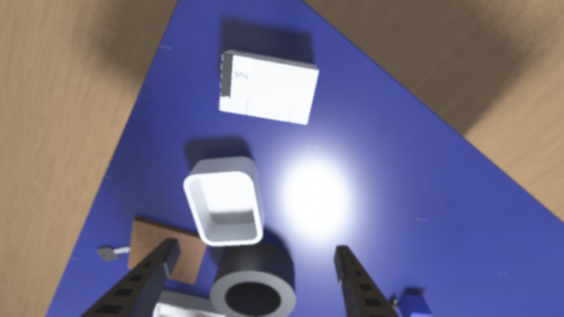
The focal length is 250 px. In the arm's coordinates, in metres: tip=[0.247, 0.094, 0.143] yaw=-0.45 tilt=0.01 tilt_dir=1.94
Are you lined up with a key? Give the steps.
Key: at (111, 252)
Where the gripper would land: (273, 137)
Gap right in the image ≈ -0.228 m
Gap up in the image ≈ -0.190 m
Image right, in the arm's axes = (cos(yaw), sin(yaw)) = (cos(-0.45), sin(-0.45)) = (0.900, -0.435)
Image up, in the arm's axes = (-sin(yaw), cos(yaw)) = (0.435, 0.900)
Move = gap right × image right + gap up × image up = -0.228 × (0.900, -0.435) + (-0.190) × (0.435, 0.900) = (-0.288, -0.072) m
Target = tip + move = (0.247, 0.094) + (-0.288, -0.072) = (-0.041, 0.022) m
Distance to move = √((-0.288)² + (-0.072)²) = 0.297 m
Lined up (within 0.02 m)? 0.297 ≥ 0.02, so no
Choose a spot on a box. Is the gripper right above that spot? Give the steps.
Box: at (267, 86)
Where the gripper would land: (273, 137)
Gap right in the image ≈ -0.005 m
Gap up in the image ≈ 0.060 m
Image right, in the arm's axes = (cos(yaw), sin(yaw)) = (cos(-0.45), sin(-0.45)) = (0.900, -0.435)
Image up, in the arm's axes = (-sin(yaw), cos(yaw)) = (0.435, 0.900)
Move = gap right × image right + gap up × image up = -0.005 × (0.900, -0.435) + 0.060 × (0.435, 0.900) = (0.022, 0.056) m
Target = tip + move = (0.247, 0.094) + (0.022, 0.056) = (0.269, 0.150) m
Distance to move = √(0.022² + 0.056²) = 0.060 m
Lined up (within 0.02 m)? 0.060 ≥ 0.02, so no
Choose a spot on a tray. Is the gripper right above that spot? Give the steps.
Tray: at (226, 201)
Where the gripper would land: (273, 137)
Gap right in the image ≈ -0.056 m
Gap up in the image ≈ -0.088 m
Image right, in the arm's axes = (cos(yaw), sin(yaw)) = (cos(-0.45), sin(-0.45)) = (0.900, -0.435)
Image up, in the arm's axes = (-sin(yaw), cos(yaw)) = (0.435, 0.900)
Move = gap right × image right + gap up × image up = -0.056 × (0.900, -0.435) + (-0.088) × (0.435, 0.900) = (-0.089, -0.055) m
Target = tip + move = (0.247, 0.094) + (-0.089, -0.055) = (0.158, 0.039) m
Distance to move = √((-0.089)² + (-0.055)²) = 0.105 m
Lined up (within 0.02 m)? 0.105 ≥ 0.02, so no
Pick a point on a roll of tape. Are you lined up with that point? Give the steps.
Roll of tape: at (256, 269)
Where the gripper would land: (273, 137)
Gap right in the image ≈ -0.014 m
Gap up in the image ≈ -0.158 m
Image right, in the arm's axes = (cos(yaw), sin(yaw)) = (cos(-0.45), sin(-0.45)) = (0.900, -0.435)
Image up, in the arm's axes = (-sin(yaw), cos(yaw)) = (0.435, 0.900)
Move = gap right × image right + gap up × image up = -0.014 × (0.900, -0.435) + (-0.158) × (0.435, 0.900) = (-0.081, -0.136) m
Target = tip + move = (0.247, 0.094) + (-0.081, -0.136) = (0.166, -0.042) m
Distance to move = √((-0.081)² + (-0.136)²) = 0.158 m
Lined up (within 0.02 m)? 0.158 ≥ 0.02, so no
